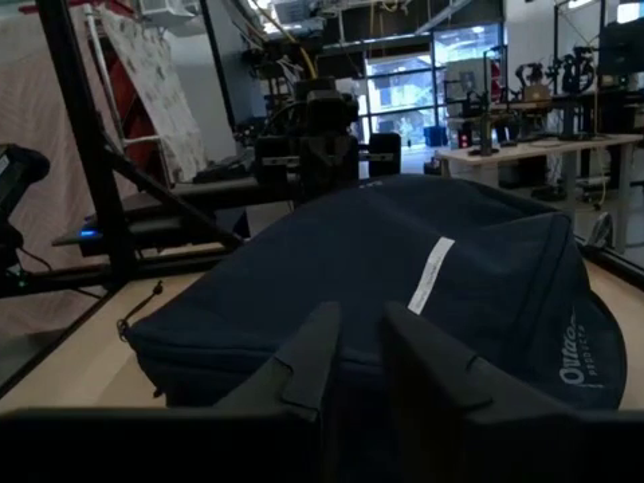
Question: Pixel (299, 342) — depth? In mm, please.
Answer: I'd estimate 78 millimeters.

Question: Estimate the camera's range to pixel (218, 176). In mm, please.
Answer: 1219 millimeters.

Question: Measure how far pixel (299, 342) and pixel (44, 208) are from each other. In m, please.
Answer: Straight line: 2.456 meters.

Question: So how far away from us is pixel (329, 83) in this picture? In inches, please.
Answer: The camera is 22.2 inches from pixel (329, 83).

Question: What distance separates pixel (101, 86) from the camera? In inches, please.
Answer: Around 86.8 inches.

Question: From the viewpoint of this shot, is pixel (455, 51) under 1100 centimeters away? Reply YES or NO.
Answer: YES

